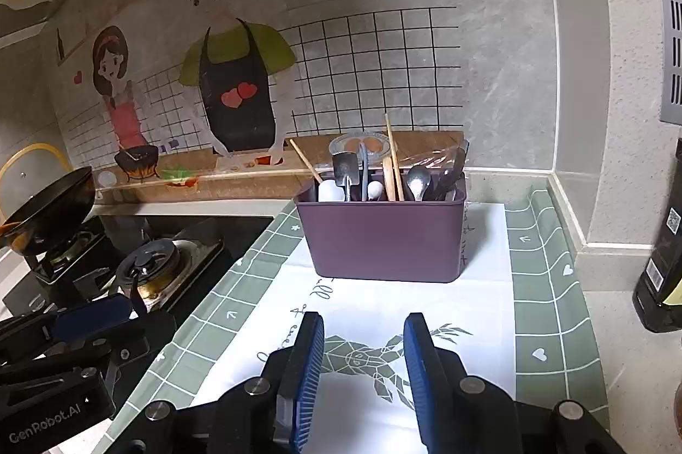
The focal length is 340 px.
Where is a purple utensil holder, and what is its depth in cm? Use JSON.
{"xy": [408, 241], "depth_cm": 36.3}
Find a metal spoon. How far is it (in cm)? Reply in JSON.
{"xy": [417, 177], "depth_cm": 39.8}
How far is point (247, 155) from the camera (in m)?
0.617
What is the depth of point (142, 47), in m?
0.525
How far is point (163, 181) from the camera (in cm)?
71.9
